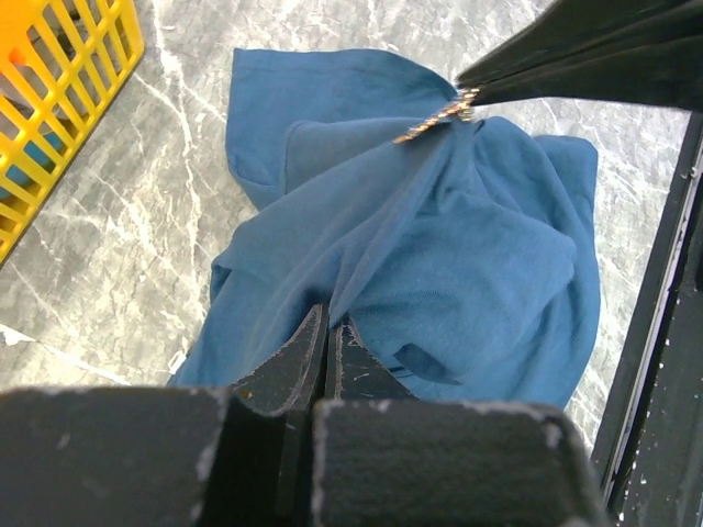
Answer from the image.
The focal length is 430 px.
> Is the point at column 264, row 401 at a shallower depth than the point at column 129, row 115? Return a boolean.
true
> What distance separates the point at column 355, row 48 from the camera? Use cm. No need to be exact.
36
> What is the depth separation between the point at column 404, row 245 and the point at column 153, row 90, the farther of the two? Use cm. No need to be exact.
18
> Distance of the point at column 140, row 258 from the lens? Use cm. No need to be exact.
31
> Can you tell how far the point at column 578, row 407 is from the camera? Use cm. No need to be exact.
33
